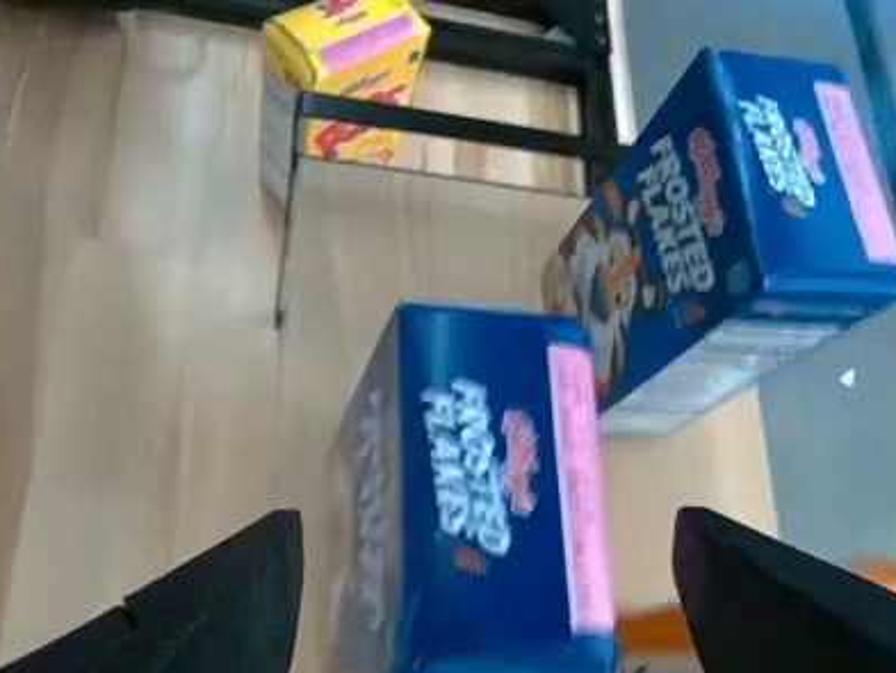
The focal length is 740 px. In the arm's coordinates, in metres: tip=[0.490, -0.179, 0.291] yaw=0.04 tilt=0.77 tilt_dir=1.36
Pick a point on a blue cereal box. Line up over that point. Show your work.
Blue cereal box: pixel (468, 493)
Spot straight below the gripper: (460, 563)
Gap right in the picture ≈ 0.000 m
Gap up in the picture ≈ 0.012 m
Picture right, in the arm's axes = (cos(yaw), sin(yaw)) = (cos(0.04), sin(0.04)) = (0.999, 0.040)
Picture up, in the arm's axes = (-sin(yaw), cos(yaw)) = (-0.040, 0.999)
Move = gap right × picture right + gap up × picture up = 0.000 × (0.999, 0.040) + 0.012 × (-0.040, 0.999) = (0.000, 0.012) m
Target = tip + move = (0.490, -0.179) + (0.000, 0.012) = (0.490, -0.167) m
Length of the move = √(0.000² + 0.012²) = 0.012 m
Lined up before moving (within 0.02 m)? 0.012 < 0.02, so yes
